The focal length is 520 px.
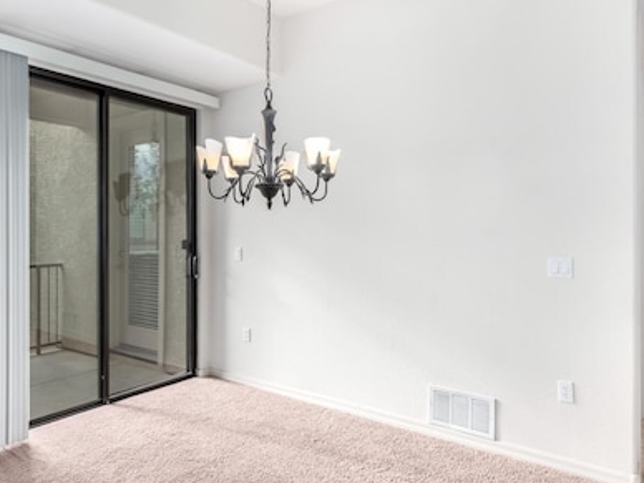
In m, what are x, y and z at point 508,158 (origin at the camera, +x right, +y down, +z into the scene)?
(1.08, -0.49, 3.18)

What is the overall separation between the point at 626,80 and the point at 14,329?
3662 mm

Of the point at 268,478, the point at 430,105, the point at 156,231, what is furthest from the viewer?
the point at 156,231

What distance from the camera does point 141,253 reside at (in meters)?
4.04

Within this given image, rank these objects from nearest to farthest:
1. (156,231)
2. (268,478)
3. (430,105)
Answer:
(268,478) → (430,105) → (156,231)

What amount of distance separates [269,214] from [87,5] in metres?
2.00

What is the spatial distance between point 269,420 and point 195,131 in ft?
8.09

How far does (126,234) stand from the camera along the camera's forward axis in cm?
390

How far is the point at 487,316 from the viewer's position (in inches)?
128

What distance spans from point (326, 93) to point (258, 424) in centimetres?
240

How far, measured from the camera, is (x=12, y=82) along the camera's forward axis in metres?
2.92

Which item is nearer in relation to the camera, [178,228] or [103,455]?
[103,455]

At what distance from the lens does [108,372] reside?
3754 mm

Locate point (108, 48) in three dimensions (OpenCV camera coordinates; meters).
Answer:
(-1.43, -1.28, 3.31)

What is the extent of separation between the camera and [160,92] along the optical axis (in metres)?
3.88

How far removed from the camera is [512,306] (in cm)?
318

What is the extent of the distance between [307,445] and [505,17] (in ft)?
9.26

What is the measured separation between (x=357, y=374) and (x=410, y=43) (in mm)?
2277

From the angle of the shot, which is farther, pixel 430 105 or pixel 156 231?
pixel 156 231

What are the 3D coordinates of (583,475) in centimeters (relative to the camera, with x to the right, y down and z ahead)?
(138, 125, 297)

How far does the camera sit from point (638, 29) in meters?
3.01

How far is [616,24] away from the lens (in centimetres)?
286

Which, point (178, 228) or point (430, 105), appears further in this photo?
point (178, 228)
